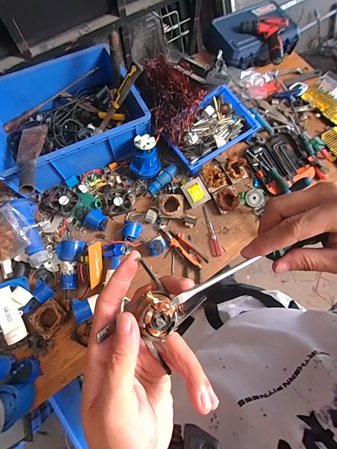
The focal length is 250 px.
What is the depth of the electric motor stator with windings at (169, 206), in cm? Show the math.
Edge pixels: (158, 206), (183, 206)
Real size parallel to the image plane ≈ 8.5 cm
Apparent size = 183 − 158 = 25 px
Depth = focal length × real size ÷ apparent size = 250 × 8.5 ÷ 25 = 85.0 cm
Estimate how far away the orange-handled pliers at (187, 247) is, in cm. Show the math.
Edge pixels: (159, 226), (202, 268)
Real size parallel to the image plane ≈ 19.6 cm
Apparent size = √((202 − 159)² + (268 − 226)²) = 60 px
Depth = focal length × real size ÷ apparent size = 250 × 19.6 ÷ 60 = 81.7 cm
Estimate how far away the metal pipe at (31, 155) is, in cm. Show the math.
Edge pixels: (37, 125), (21, 194)
Real size parallel to the image plane ≈ 20.8 cm
Apparent size = √((37 − 21)² + (194 − 125)²) = 71 px
Depth = focal length × real size ÷ apparent size = 250 × 20.8 ÷ 71 = 73.2 cm
